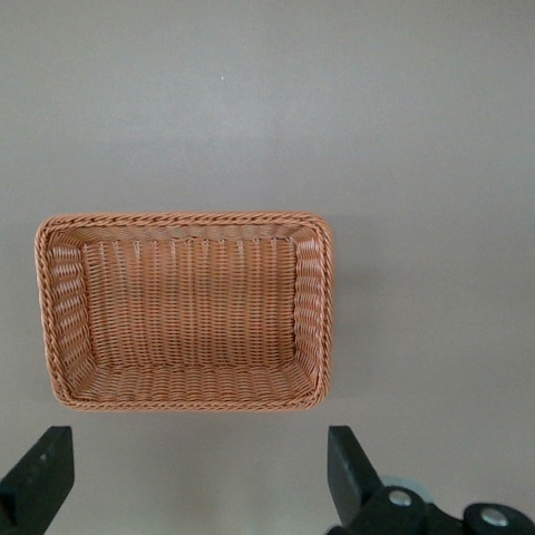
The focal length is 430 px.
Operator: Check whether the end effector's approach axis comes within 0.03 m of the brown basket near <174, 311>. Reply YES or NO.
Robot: NO
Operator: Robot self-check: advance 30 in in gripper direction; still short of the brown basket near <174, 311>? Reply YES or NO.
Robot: NO
